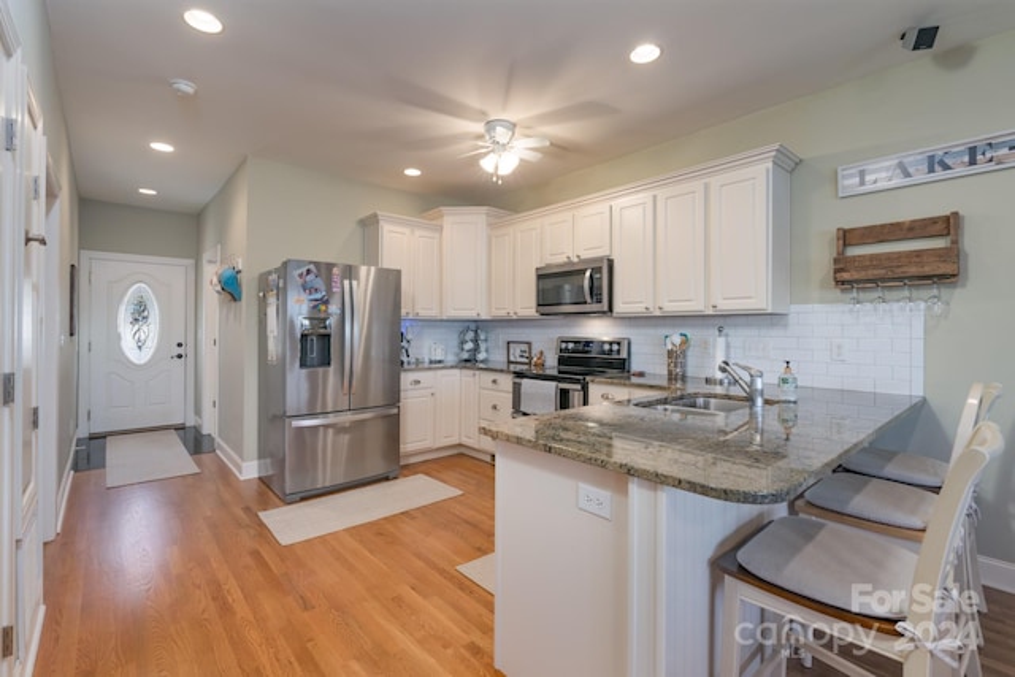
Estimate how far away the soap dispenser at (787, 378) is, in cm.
261.1
